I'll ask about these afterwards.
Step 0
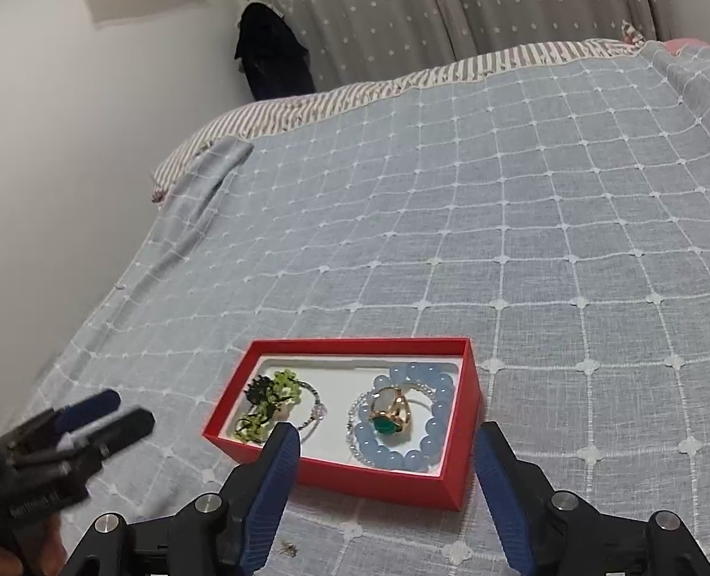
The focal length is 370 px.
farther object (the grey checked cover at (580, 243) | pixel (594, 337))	the grey checked cover at (580, 243)
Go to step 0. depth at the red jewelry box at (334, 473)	0.191 m
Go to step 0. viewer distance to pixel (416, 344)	0.233 m
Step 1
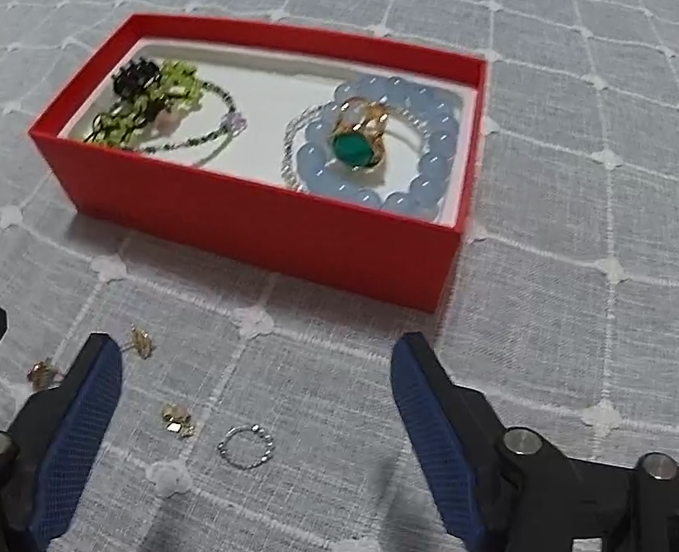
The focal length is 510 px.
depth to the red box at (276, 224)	0.179 m
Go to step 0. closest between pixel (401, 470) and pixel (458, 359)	pixel (401, 470)
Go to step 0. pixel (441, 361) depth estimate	0.224 m
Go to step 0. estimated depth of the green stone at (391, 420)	0.199 m
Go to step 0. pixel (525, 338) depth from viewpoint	0.266 m
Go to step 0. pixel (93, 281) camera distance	1.371 m
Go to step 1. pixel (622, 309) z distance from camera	0.196 m
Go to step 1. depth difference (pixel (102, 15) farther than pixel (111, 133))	0.136 m
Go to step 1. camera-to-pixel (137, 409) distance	0.178 m
